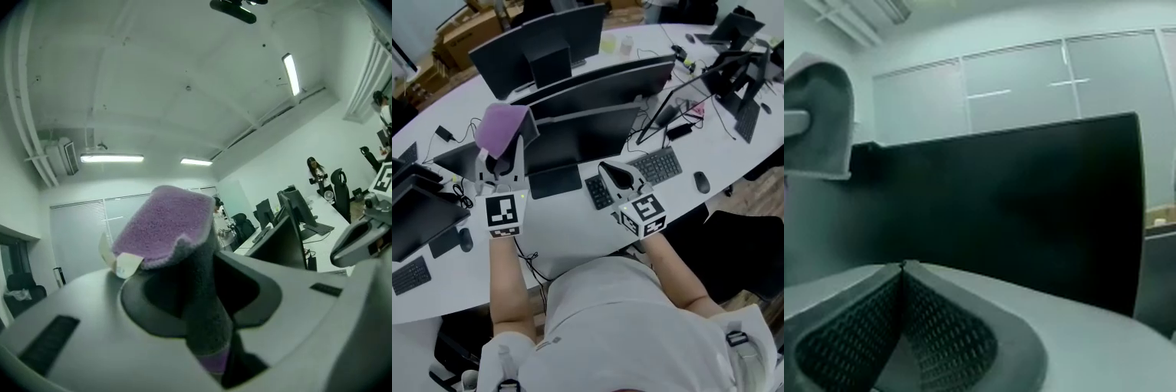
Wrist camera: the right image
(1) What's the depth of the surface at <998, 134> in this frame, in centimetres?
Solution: 17.8 centimetres
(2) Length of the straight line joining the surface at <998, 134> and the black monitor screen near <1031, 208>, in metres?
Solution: 0.056 metres
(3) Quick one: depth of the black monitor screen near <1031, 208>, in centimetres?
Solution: 18.0 centimetres
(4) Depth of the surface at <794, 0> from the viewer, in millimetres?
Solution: 1476 millimetres
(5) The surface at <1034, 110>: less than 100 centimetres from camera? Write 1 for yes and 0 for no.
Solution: 0
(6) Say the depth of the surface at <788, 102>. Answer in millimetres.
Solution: 188 millimetres
